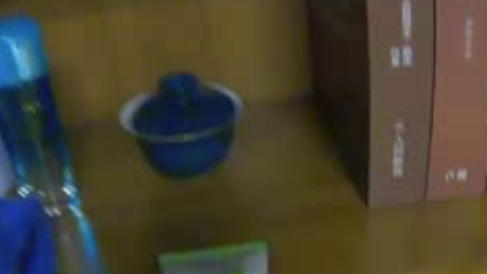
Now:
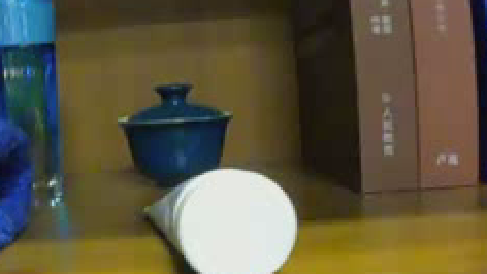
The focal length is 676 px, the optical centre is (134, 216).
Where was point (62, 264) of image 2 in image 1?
out of view
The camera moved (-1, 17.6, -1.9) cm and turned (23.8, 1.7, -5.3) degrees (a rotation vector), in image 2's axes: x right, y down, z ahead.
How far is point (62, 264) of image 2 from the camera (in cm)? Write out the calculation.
Same point in image 1: out of view, so can't triangulate
Depth ≈ 25.8 cm
